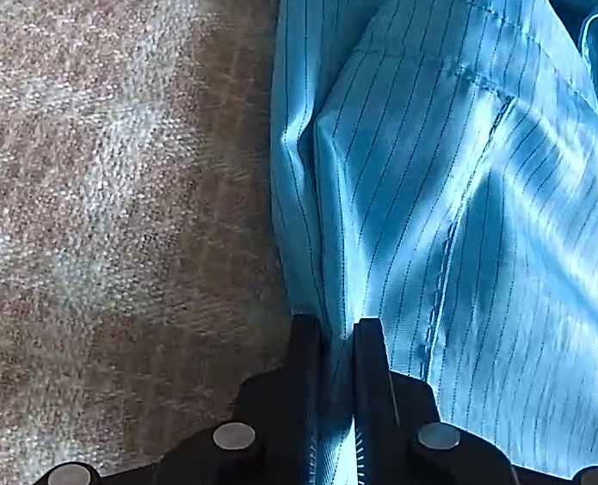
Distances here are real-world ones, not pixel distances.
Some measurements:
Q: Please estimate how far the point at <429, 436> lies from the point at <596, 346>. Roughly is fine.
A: Estimated: 130 millimeters.
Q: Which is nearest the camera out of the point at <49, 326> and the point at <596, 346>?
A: The point at <49, 326> sits closer.
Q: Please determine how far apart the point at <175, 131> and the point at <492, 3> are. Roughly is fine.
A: My estimate is 100 millimeters.
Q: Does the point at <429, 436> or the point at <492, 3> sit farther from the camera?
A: It would be the point at <492, 3>.
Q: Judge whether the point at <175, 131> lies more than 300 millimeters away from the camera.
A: No.
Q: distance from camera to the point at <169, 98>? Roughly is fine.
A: It's 132 millimeters away.
